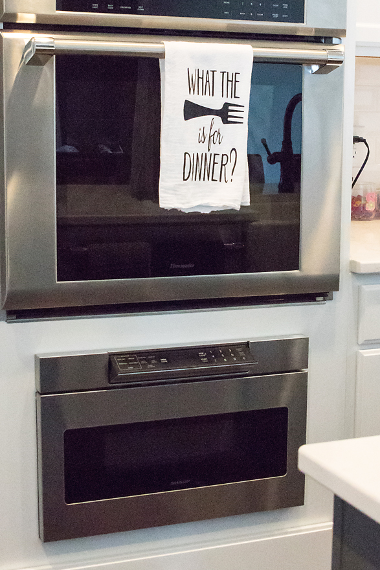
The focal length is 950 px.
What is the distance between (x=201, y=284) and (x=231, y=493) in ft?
1.65

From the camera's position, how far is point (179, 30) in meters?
2.01

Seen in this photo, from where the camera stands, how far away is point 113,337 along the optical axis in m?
2.10

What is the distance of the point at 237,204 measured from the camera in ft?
6.76

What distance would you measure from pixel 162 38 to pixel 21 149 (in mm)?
387

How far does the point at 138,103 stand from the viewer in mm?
1986

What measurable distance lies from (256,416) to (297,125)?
68cm

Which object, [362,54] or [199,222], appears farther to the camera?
[362,54]

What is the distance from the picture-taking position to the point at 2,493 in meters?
2.08

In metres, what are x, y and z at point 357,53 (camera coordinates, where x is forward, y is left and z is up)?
(2.55, -0.46, 0.63)

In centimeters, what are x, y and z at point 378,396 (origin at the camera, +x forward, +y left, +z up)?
(234, -46, -27)

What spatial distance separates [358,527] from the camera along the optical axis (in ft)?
3.28

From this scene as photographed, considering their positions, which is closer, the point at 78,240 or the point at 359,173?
the point at 78,240

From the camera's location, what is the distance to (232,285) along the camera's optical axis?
215 centimetres

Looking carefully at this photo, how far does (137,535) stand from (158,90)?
100cm

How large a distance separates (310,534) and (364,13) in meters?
1.36

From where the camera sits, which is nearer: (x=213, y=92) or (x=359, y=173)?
(x=213, y=92)

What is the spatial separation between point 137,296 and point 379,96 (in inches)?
52.4

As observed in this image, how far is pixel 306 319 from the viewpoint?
2.26m

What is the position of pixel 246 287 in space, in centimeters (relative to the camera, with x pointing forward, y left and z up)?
(216, -13, -1)

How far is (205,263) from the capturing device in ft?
6.96
